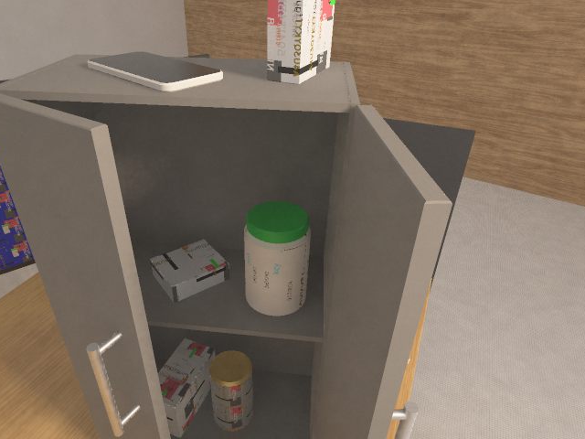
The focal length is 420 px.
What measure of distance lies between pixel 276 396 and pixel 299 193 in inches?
15.07

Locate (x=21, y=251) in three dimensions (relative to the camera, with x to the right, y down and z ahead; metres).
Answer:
(-0.559, 0.067, 0.822)

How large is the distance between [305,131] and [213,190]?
0.509ft

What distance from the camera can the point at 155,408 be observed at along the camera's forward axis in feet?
1.481

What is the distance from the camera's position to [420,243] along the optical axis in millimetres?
222

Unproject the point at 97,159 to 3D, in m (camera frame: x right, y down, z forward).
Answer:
(-0.140, -0.043, 0.290)

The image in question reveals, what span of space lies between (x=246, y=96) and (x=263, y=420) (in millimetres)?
554

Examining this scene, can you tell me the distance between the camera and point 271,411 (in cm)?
70.7

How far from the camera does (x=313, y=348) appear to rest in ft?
2.408

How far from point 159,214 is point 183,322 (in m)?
0.182

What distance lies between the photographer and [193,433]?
0.665 meters

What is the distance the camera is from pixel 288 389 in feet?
2.445

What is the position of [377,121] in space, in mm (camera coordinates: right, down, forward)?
(61, -72, 310)

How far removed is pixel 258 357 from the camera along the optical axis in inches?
29.78

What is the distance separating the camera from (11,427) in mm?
658

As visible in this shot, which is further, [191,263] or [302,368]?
[302,368]

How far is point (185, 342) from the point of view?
2.355 ft

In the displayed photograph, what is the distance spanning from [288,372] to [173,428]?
0.738ft

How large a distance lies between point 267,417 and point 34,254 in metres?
0.460
